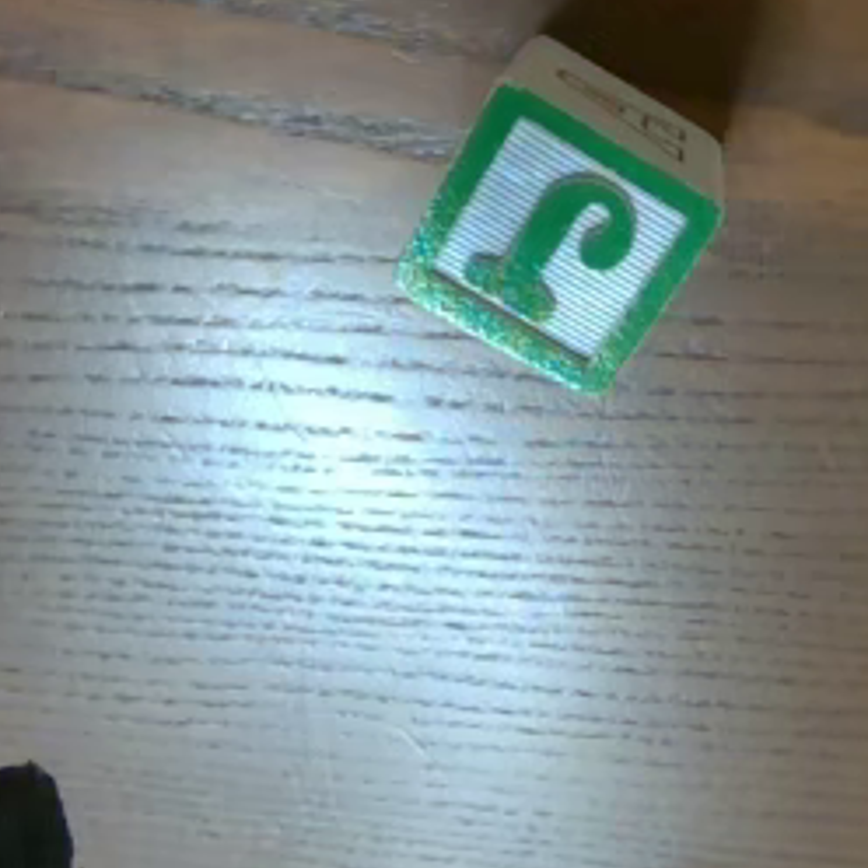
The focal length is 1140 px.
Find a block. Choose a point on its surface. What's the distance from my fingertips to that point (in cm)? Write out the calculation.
Where the fingertips would meet: pixel (603, 850), depth ≈ 9.5 cm
Block: pixel (572, 215), depth ≈ 13.1 cm
Ahead = object depth − fingertip depth = 13.1 − 9.5 = 3.6 cm
Right of the fingertips ≈ -0.4 cm
Down from the fingertips ≈ -6.0 cm
Distance = √(ahead² + right² + down²) = √(3.6² + (-0.4)² + (-6.0)²) = 7.0 cm
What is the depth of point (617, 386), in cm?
17.4
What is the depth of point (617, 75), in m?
0.15
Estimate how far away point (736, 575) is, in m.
0.19
